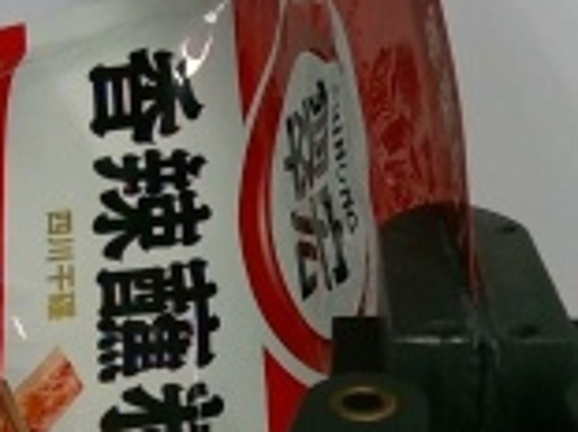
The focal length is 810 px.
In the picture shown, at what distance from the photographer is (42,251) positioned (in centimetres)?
19.7

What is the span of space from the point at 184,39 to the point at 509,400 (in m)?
0.153

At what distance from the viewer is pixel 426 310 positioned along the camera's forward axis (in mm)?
84

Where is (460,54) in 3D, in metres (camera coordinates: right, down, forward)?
(0.058, -0.055, 0.268)

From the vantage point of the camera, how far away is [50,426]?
187mm

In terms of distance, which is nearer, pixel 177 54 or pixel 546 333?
pixel 546 333

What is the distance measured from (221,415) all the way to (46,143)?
79 mm

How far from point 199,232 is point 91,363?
38mm

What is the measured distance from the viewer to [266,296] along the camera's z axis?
0.184m

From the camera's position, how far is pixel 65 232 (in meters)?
0.198

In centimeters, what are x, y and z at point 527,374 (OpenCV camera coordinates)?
(2.3, 1.6, 7.7)

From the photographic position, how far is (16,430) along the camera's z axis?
0.612 ft

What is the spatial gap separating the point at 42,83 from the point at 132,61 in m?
0.023

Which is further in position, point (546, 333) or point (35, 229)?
point (35, 229)

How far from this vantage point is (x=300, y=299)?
17.5cm

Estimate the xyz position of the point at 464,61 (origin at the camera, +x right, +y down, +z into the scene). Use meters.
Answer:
(0.059, -0.052, 0.267)

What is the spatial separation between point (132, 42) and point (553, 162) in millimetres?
136

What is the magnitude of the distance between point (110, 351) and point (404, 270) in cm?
11.4

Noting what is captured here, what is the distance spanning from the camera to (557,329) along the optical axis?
0.079 meters

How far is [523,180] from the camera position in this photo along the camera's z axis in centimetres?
25.2
